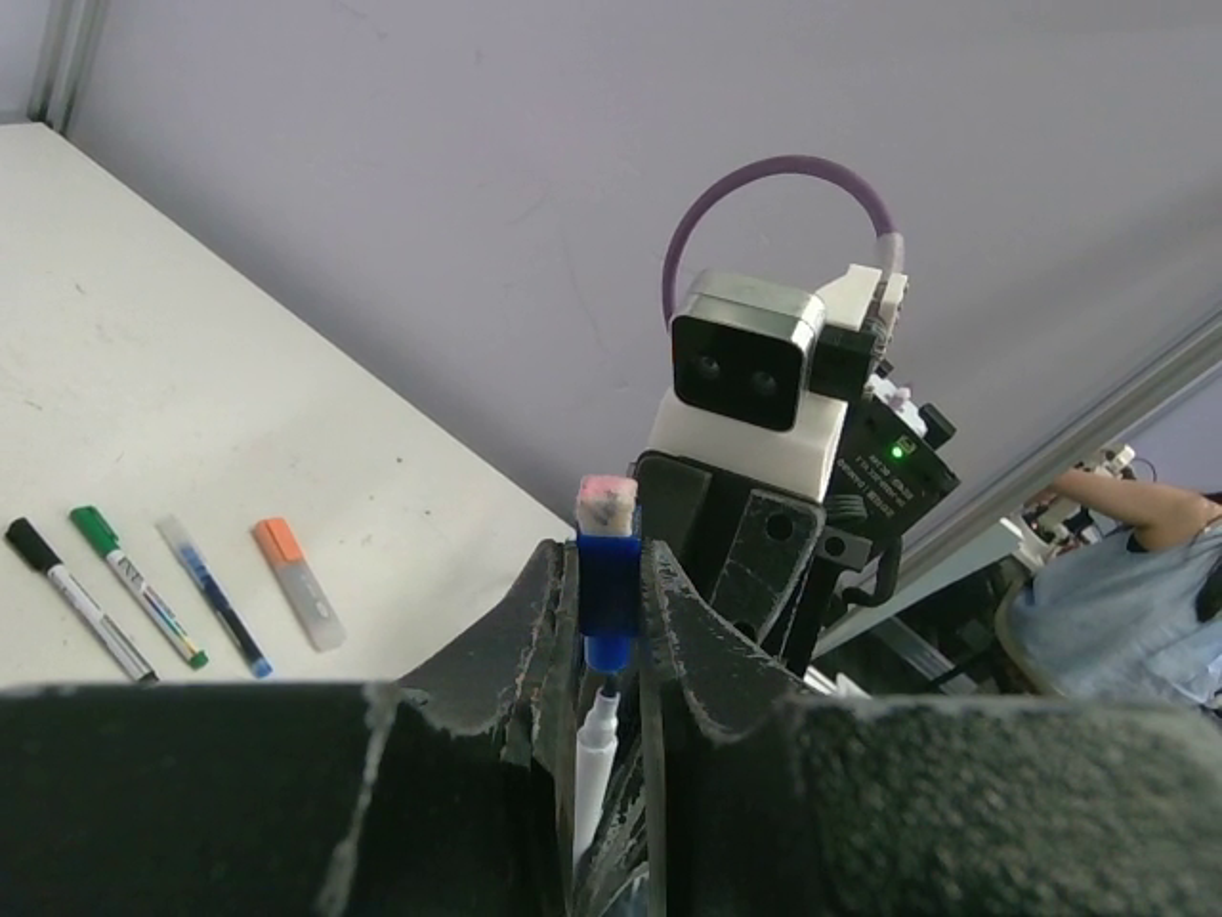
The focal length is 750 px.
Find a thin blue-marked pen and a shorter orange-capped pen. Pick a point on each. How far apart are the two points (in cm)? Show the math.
Thin blue-marked pen: at (216, 598), depth ≈ 52.6 cm
Shorter orange-capped pen: at (298, 579), depth ≈ 57.1 cm
Gap in the image plane ≈ 4.0 cm
Depth gap = 57.1 - 52.6 = 4.5 cm
Total distance = √(gap in the image plane² + depth gap²) = √(4.0² + 4.5²) = 6.0 cm
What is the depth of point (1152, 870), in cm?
2.9
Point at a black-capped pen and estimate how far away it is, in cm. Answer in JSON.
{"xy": [77, 598], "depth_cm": 46.6}
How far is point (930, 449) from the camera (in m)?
0.28
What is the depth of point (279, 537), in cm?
58.1
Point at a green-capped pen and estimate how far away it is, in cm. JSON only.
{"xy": [140, 587], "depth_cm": 49.6}
